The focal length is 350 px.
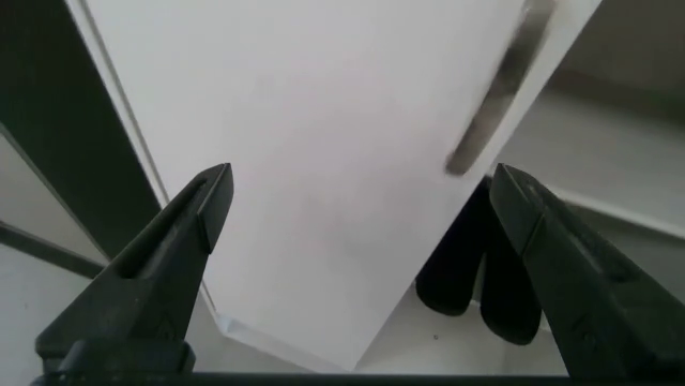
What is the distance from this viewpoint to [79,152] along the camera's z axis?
0.391 meters

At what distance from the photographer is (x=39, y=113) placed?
35.1 centimetres

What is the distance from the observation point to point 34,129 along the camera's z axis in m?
0.365

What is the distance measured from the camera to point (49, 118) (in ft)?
1.165

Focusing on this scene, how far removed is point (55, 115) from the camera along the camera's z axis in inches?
13.90

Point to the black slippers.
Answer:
(507, 302)
